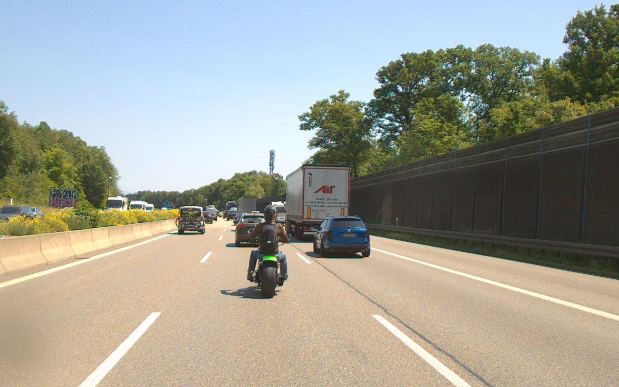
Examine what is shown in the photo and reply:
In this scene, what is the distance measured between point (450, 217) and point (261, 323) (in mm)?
33455

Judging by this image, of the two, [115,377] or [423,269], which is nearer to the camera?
[115,377]

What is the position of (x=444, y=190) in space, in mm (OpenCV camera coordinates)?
(7997, -177, 43619)

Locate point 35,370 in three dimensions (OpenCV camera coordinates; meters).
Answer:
(-2.65, 1.64, 6.89)

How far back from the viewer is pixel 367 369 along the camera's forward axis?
24.1 ft

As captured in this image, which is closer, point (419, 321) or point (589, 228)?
point (419, 321)

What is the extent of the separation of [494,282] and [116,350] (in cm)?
1117

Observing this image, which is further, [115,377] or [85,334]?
[85,334]

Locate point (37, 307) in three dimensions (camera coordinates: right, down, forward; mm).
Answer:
(-4341, 1732, 11399)

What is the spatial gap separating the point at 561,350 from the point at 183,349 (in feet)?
14.4

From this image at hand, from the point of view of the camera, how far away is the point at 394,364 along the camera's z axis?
300 inches

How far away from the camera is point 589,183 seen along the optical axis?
2591cm

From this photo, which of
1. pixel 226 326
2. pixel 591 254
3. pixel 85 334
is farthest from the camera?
pixel 591 254

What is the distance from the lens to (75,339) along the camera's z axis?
28.0 ft

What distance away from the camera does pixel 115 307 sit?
455 inches

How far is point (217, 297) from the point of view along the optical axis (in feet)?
43.2

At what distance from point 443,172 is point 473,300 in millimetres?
31148

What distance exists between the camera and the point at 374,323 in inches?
410

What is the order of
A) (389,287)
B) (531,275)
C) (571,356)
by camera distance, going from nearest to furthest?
(571,356) < (389,287) < (531,275)

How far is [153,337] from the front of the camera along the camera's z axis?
29.3ft

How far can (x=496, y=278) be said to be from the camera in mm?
18137

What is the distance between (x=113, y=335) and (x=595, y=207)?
67.0 ft

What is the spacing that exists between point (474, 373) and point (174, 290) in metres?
8.25
